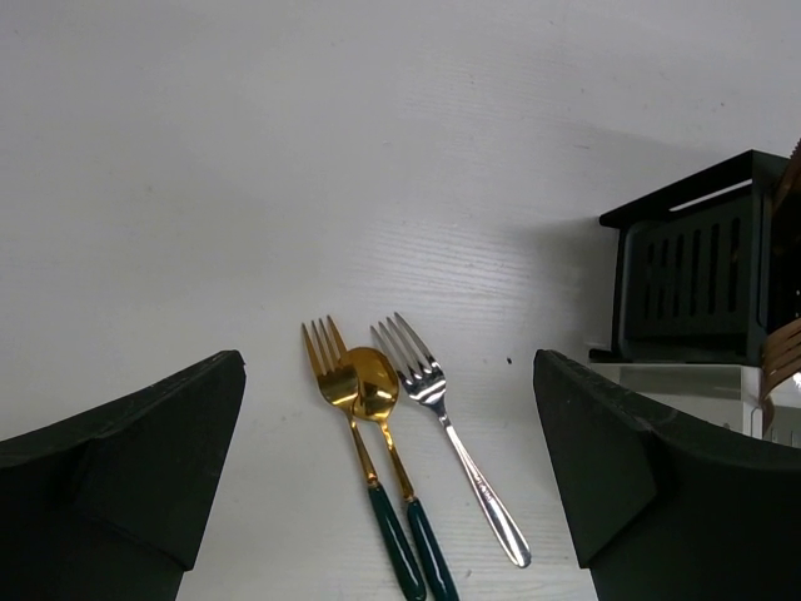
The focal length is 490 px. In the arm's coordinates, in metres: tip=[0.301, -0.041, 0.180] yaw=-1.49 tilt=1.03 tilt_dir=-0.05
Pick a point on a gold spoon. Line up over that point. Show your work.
Gold spoon: at (379, 388)
Spot straight below the gripper: (341, 367)
Error right in the picture ≈ 0.024 m
Error up in the picture ≈ -0.013 m
Picture right, in the arm's axes = (cos(yaw), sin(yaw)) = (cos(-1.49), sin(-1.49)) = (0.081, -0.997)
Picture up, in the arm's axes = (-sin(yaw), cos(yaw)) = (0.997, 0.081)
Move = error right × picture right + error up × picture up = 0.024 × (0.081, -0.997) + (-0.013) × (0.997, 0.081) = (-0.011, -0.025) m
New position = tip + move = (0.301, -0.041) + (-0.011, -0.025) = (0.290, -0.066) m
Distance to move = √((-0.011)² + (-0.025)²) = 0.027 m
Lined up before moving (within 0.02 m)? 0.027 ≥ 0.02, so no
